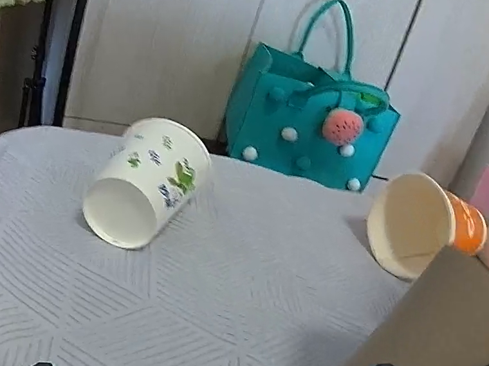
Which direction, right or left in the image, do you nudge the tan steel-lined cup at column 423, row 361 to move it nearer the white printed paper cup at column 146, row 192? left
Where would you grab the tan steel-lined cup at column 423, row 361, its right or left side, to pull it out toward the nearest side edge of the image? right
To drag a selection box from the center of the white printed paper cup at column 146, row 192 to the center of the tan steel-lined cup at column 423, row 361 in top-origin pixel coordinates, would the y displacement be positive or negative? positive
